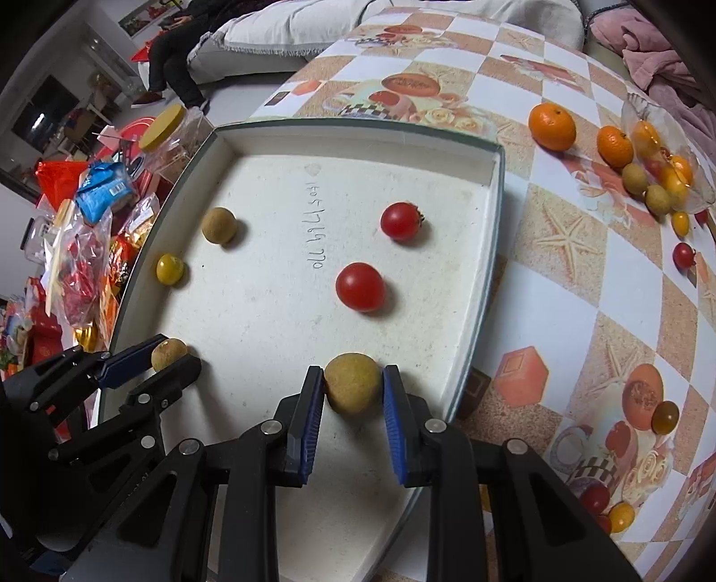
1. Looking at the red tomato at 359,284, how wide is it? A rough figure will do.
I'd put it at 24 millimetres.
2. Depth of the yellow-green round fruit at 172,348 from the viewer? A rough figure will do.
About 139 millimetres.
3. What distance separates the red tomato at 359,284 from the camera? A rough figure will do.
It's roughly 123 millimetres from the lens.
